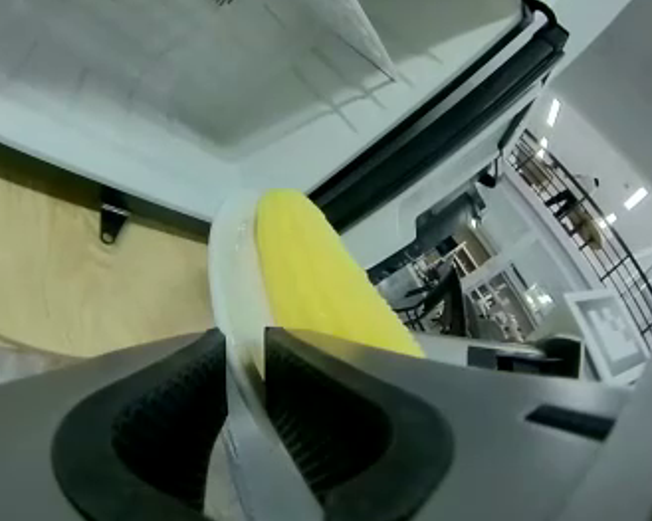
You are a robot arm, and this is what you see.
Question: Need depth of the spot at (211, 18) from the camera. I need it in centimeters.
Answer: Depth: 27.5 cm.

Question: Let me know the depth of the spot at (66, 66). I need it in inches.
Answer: I'd say 7.2 in.

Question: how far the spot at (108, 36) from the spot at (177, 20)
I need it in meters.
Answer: Roughly 0.091 m in a straight line.

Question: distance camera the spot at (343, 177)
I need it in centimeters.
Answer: Maybe 34.3 cm.

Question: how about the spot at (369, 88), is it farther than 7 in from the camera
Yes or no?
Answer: yes

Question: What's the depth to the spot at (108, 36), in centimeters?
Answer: It's roughly 22.3 cm from the lens.

